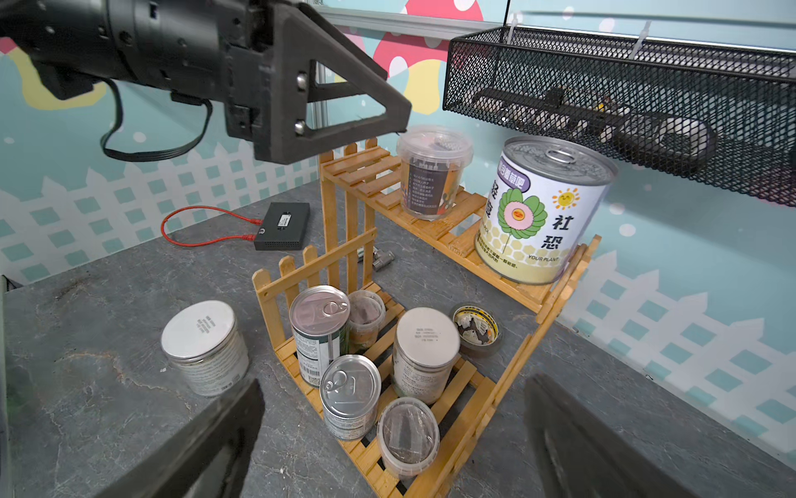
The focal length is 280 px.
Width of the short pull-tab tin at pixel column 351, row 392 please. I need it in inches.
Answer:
2.9 in
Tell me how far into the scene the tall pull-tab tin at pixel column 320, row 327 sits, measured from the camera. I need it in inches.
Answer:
13.4 in
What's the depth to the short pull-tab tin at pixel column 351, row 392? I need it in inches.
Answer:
13.6 in
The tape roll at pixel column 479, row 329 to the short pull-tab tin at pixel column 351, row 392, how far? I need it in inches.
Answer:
10.8 in
